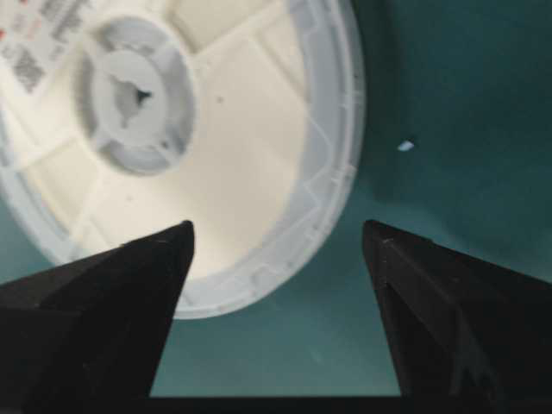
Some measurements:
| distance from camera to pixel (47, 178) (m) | 0.240 |
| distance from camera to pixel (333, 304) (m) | 0.199 |
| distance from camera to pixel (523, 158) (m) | 0.157 |
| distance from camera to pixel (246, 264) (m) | 0.203 |
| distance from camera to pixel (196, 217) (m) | 0.210 |
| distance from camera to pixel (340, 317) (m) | 0.199 |
